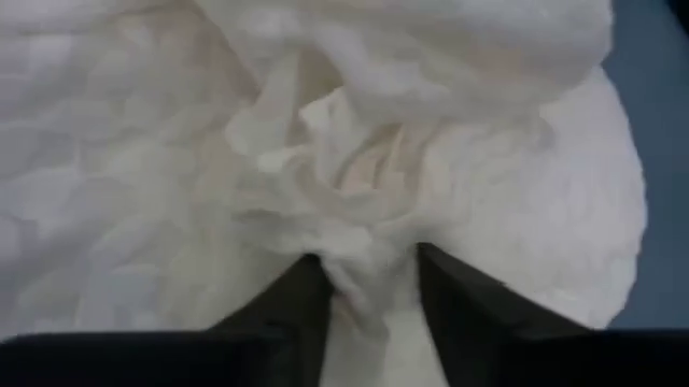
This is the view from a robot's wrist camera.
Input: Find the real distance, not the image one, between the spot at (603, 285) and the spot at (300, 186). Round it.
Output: 12 cm
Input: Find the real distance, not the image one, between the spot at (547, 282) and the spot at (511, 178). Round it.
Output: 4 cm
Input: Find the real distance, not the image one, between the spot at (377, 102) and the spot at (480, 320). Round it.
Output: 6 cm
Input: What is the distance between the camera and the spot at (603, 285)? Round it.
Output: 13 cm
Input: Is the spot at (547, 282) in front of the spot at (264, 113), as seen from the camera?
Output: no
